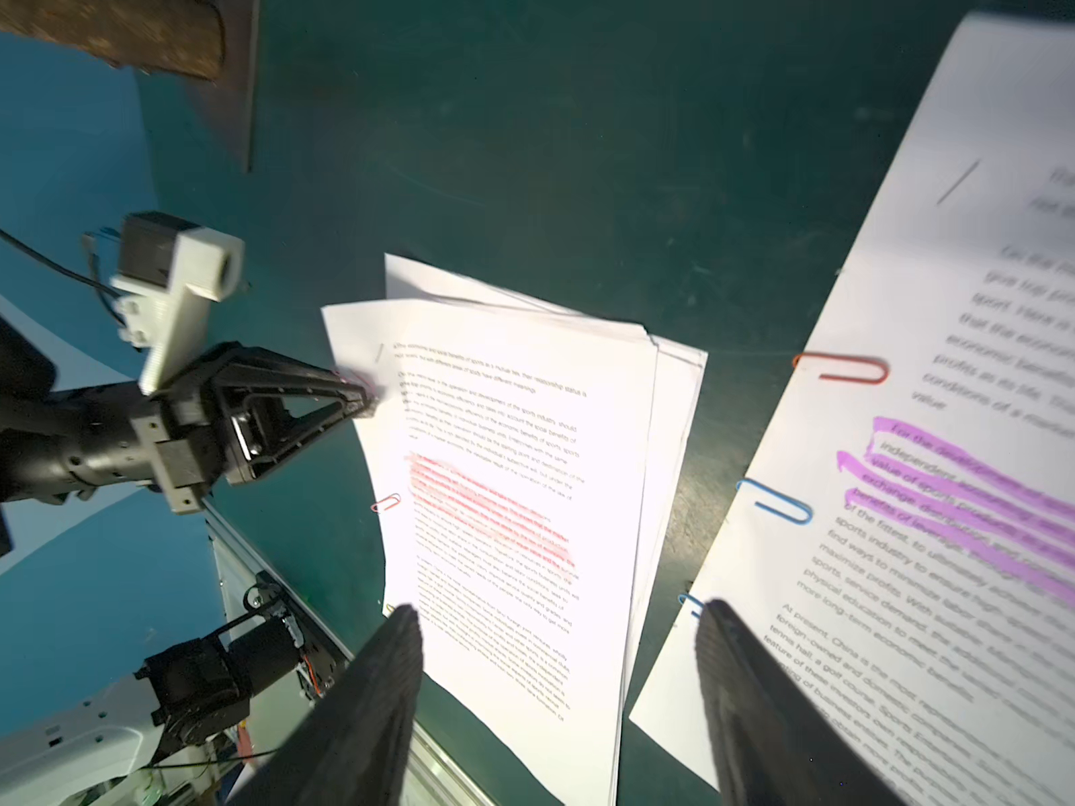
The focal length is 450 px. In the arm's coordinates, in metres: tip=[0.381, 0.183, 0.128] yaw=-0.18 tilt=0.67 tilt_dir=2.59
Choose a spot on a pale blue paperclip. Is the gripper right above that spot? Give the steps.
Pale blue paperclip: pixel (753, 482)
Going straight down, the gripper lands at: (726, 449)
Gap right in the picture ≈ 0.012 m
Gap up in the picture ≈ -0.010 m
Picture right, in the arm's axes = (cos(yaw), sin(yaw)) = (cos(-0.18), sin(-0.18)) = (0.984, -0.179)
Picture up, in the arm's axes = (-sin(yaw), cos(yaw)) = (0.179, 0.984)
Move = gap right × picture right + gap up × picture up = 0.012 × (0.984, -0.179) + (-0.010) × (0.179, 0.984) = (0.010, -0.012) m
Goal = tip + move = (0.381, 0.183) + (0.010, -0.012) = (0.391, 0.171) m
Length of the move = √(0.010² + (-0.012)²) = 0.016 m
Lined up (within 0.02 m)? 0.016 < 0.02, so yes
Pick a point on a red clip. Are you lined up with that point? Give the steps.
Red clip: pixel (856, 359)
Going straight down, the gripper lands at: (726, 449)
Gap right in the picture ≈ 0.040 m
Gap up in the picture ≈ 0.041 m
Picture right, in the arm's axes = (cos(yaw), sin(yaw)) = (cos(-0.18), sin(-0.18)) = (0.984, -0.179)
Picture up, in the arm's axes = (-sin(yaw), cos(yaw)) = (0.179, 0.984)
Move = gap right × picture right + gap up × picture up = 0.040 × (0.984, -0.179) + 0.041 × (0.179, 0.984) = (0.047, 0.033) m
Goal = tip + move = (0.381, 0.183) + (0.047, 0.033) = (0.428, 0.216) m
Length of the move = √(0.047² + 0.033²) = 0.057 m
Lined up (within 0.02 m)? 0.057 ≥ 0.02, so no
